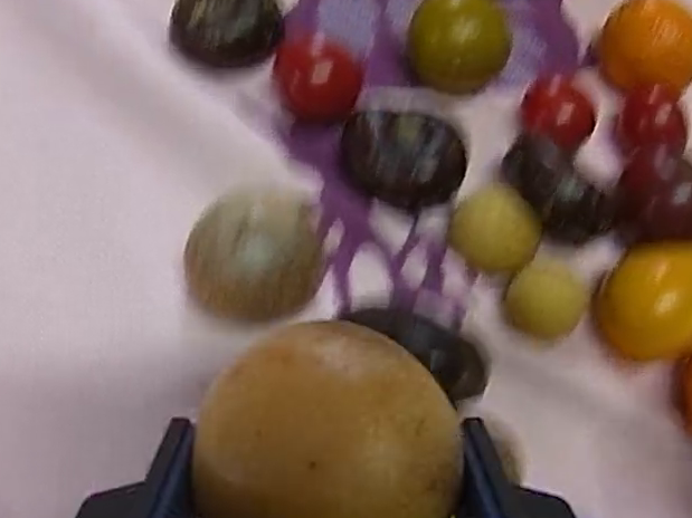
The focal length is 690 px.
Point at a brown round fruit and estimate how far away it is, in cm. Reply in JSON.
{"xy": [326, 458], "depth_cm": 10.0}
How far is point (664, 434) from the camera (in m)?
0.205
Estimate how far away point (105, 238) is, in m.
0.214
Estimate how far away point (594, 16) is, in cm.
28.5
